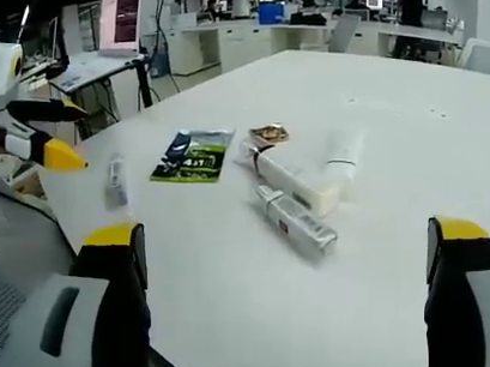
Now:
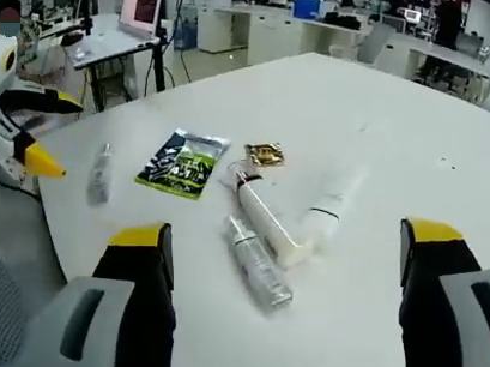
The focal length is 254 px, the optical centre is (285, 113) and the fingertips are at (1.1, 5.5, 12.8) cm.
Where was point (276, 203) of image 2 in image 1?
[294, 164]
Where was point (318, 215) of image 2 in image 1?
[336, 165]
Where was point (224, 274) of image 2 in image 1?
[261, 236]
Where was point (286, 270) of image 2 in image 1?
[323, 217]
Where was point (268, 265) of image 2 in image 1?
[305, 214]
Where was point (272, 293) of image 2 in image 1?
[315, 237]
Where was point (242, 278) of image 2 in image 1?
[278, 234]
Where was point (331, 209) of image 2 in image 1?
[346, 159]
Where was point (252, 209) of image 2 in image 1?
[273, 173]
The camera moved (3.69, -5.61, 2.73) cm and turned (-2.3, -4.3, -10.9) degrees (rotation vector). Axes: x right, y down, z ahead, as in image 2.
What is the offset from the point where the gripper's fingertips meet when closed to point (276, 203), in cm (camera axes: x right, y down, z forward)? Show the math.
Match in image 1: (294, 164)
Lens distortion: too large to triangulate
Depth by eye ≈ 29.4 cm
Right of the camera ≈ -1.1 cm
Down from the camera ≈ 10.9 cm
From the fingertips = (right, down, depth) − fingertips = (-1.1, 10.9, 29.4) − (1.1, 5.5, 12.8) = (-2.2, 5.4, 16.6) cm
Between the fingers? no
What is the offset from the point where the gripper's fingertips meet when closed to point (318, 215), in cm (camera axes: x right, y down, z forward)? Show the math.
Match in image 1: (336, 165)
Lens distortion: too large to triangulate
Depth by eye ≈ 29.4 cm
Right of the camera ≈ 4.0 cm
Down from the camera ≈ 12.5 cm
From the fingertips = (right, down, depth) − fingertips = (4.0, 12.5, 29.4) − (1.1, 5.5, 12.8) = (2.9, 7.0, 16.6) cm
Between the fingers? no
